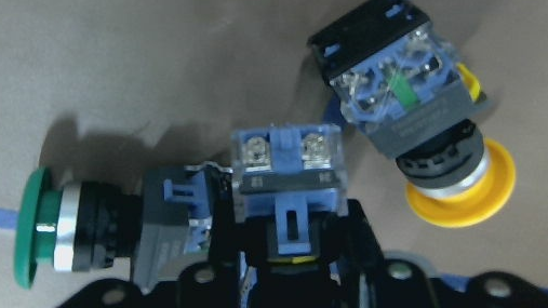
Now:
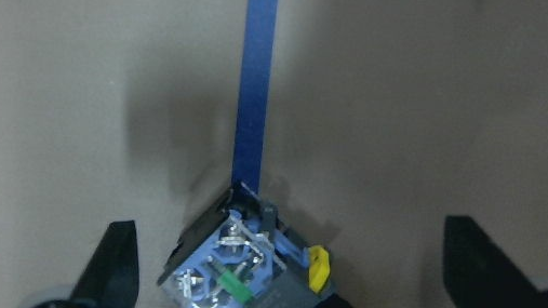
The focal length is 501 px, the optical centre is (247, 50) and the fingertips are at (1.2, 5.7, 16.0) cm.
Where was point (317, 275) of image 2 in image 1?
[472, 87]
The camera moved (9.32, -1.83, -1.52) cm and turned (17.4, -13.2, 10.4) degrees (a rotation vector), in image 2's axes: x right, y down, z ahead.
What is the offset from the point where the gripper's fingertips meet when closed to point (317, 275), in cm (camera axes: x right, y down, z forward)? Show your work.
In image 1: (472, 87)
Lens distortion: small
Without the rotation = (472, 87) rotated by (-17.4, 13.2, -10.4) degrees = (671, 203)
Disparity in x = 671 - 317 = 354 px
Pixels from centre = 671 - 247 = 424 px
Depth = (focal length * move right - pixels from centre * move ahead) / disparity = (501 * 9.32 - 424 * (-1.52)) / 354 = (4669.32 - (-644.48)) / 354 = 5313.8 / 354 = 15.0 cm
Right of the camera = (x - centre x) * depth / focal length = (317 - 247) * 15.0 / 501 = 2.1 cm
Down from the camera = (y - centre y) * depth / focal length = (275 - 50) * 15.0 / 501 = 6.7 cm
From the fingertips = (right, down, depth) - fingertips = (2.1, 6.7, 15.0) - (1.2, 5.7, 16.0) = (0.9, 1.0, -1.0) cm
Would the fingertips close on that exact spot? yes
